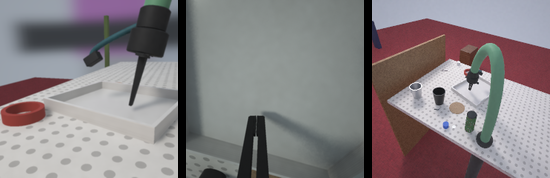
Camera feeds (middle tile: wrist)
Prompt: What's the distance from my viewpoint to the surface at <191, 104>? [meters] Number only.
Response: 0.145

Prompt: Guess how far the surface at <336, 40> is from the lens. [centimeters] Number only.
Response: 9.8

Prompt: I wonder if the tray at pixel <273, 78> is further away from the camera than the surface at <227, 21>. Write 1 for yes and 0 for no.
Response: 1

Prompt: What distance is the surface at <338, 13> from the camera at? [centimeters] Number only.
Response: 8.8

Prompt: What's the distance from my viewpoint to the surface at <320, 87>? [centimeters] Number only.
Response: 12.1

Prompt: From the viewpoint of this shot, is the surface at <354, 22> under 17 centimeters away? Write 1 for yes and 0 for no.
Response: 1

